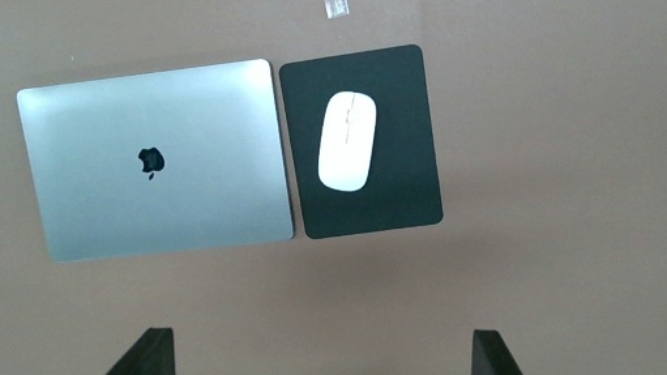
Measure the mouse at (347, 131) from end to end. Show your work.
True span ≈ 11.1 cm
Endpoints: (340, 189), (353, 92)
Span in the image = √((353 − 340)² + (189 − 92)²) = 98 px
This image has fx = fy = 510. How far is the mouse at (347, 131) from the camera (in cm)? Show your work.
Depth = focal length × true span ÷ span in the image = 510 × 11.1 ÷ 98 = 57.8 cm
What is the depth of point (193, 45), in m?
0.575
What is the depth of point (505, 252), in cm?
59.1
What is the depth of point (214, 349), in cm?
62.9
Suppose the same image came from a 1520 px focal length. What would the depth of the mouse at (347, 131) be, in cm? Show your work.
Depth = focal length × true span ÷ span in the image = 1520 × 11.1 ÷ 98 = 172.2 cm
